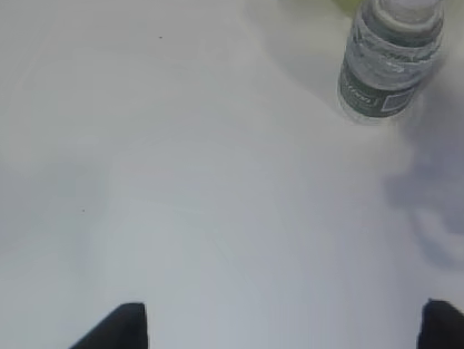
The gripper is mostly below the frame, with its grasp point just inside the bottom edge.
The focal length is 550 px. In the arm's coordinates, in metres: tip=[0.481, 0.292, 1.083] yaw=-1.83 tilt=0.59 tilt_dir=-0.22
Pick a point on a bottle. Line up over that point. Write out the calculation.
Bottle: pixel (391, 54)
Where the gripper would land: (288, 327)
Gap right in the image ~ 0.063 m
Gap up in the image ~ 0.167 m
Image right, in the arm's axes = (cos(yaw), sin(yaw)) = (cos(-1.83), sin(-1.83)) = (-0.256, -0.967)
Image up, in the arm's axes = (-sin(yaw), cos(yaw)) = (0.967, -0.256)
Move = gap right * image right + gap up * image up = 0.063 * (-0.256, -0.967) + 0.167 * (0.967, -0.256) = (0.145, -0.104) m
Goal = tip + move = (0.481, 0.292) + (0.145, -0.104) = (0.626, 0.188) m
Length of the move = sqrt(0.145**2 + (-0.104)**2) = 0.178 m
Already lined up (within 0.02 m)? 0.178 >= 0.02, so no
